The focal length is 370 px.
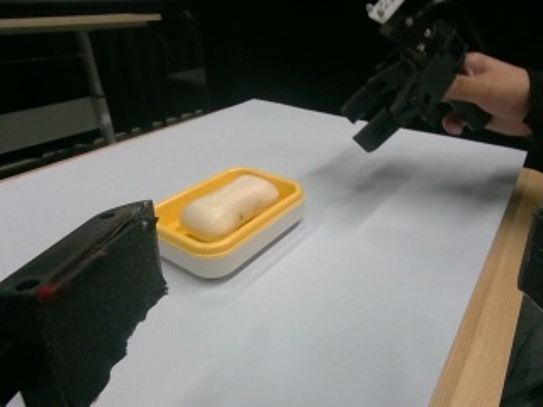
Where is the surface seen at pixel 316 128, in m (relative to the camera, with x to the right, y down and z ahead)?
(0.075, -0.125, 0.607)

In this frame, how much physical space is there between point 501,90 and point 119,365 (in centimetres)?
37.0

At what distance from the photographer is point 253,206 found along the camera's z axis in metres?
0.33

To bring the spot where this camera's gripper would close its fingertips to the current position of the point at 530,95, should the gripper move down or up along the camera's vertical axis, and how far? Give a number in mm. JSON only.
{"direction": "up", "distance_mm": 106}

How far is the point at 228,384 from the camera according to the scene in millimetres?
215

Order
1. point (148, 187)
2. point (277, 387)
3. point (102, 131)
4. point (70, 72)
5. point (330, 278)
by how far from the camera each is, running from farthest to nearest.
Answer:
point (70, 72) → point (102, 131) → point (148, 187) → point (330, 278) → point (277, 387)

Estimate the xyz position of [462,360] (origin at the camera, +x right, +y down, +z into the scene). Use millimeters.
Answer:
(126, 103, 231)

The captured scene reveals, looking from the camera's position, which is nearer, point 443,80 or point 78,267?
point 78,267

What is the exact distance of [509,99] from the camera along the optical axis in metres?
0.32

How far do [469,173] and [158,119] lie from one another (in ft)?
6.43

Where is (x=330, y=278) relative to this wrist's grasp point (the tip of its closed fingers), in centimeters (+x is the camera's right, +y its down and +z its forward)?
(2.6, 5.2, 17.5)

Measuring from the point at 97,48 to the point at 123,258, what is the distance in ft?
6.79

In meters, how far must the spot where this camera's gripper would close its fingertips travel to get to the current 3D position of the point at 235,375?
0.15

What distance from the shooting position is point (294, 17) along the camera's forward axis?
1065mm

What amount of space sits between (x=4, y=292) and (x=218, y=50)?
4.836 ft

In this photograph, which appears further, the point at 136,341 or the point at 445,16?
the point at 445,16

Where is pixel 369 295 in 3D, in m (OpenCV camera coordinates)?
(0.073, 0.069, 0.269)

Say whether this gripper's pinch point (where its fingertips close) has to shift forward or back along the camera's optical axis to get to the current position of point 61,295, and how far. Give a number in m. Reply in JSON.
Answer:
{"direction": "back", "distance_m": 0.052}

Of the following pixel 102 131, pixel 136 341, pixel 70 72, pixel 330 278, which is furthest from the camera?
pixel 70 72

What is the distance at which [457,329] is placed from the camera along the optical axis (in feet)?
0.78

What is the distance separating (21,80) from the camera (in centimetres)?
167.7

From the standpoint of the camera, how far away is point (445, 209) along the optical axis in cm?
36.9

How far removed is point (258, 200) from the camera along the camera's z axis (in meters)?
0.33

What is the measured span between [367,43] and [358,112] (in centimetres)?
59.9

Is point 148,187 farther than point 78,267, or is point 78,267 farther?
point 148,187

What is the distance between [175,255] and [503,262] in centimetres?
28.3

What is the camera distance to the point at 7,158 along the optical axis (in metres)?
1.81
